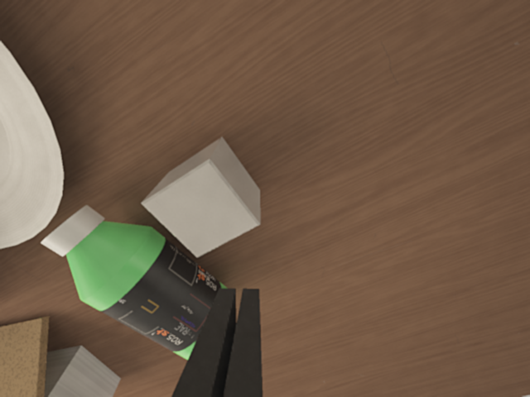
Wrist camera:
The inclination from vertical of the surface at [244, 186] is 0°.
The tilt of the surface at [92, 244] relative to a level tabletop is 54°.
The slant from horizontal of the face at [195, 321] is 42°.
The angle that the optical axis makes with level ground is 61°.
